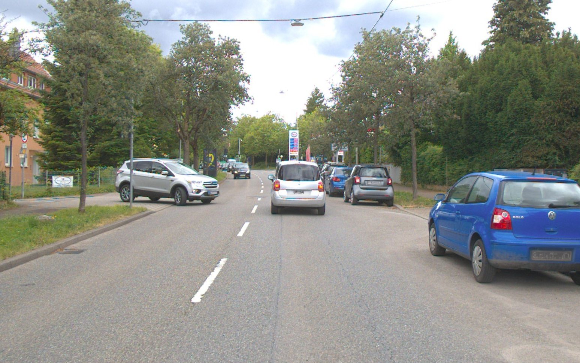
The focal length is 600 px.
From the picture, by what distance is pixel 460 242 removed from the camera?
9.13 metres

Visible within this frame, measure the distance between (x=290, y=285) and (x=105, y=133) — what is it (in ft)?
108

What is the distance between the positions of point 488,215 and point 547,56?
1895cm

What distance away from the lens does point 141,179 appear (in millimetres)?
24295

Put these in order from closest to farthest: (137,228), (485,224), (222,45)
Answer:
1. (485,224)
2. (137,228)
3. (222,45)

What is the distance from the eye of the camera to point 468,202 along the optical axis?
29.4ft

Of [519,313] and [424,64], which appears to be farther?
[424,64]

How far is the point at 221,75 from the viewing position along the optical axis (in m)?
39.6

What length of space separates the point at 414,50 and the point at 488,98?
140 inches

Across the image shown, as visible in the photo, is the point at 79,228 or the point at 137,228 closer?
the point at 79,228

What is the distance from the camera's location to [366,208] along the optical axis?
68.7 ft

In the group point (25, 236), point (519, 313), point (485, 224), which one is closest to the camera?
point (519, 313)

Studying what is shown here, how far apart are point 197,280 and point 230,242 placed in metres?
3.81

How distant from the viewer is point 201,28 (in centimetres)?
3989

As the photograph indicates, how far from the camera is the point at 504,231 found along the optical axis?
25.4ft

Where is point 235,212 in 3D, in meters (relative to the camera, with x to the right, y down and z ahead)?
(-1.65, 0.92, 18.71)

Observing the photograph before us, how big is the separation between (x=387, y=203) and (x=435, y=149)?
9.15 m

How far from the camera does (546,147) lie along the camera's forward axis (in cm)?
2201

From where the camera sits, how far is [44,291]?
25.2 feet

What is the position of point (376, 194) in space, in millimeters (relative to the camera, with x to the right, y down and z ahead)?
(3348, 485, 23261)

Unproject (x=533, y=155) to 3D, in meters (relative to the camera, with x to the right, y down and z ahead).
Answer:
(9.16, -0.92, 22.35)

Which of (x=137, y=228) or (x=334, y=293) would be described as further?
(x=137, y=228)

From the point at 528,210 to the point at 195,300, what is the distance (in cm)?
431
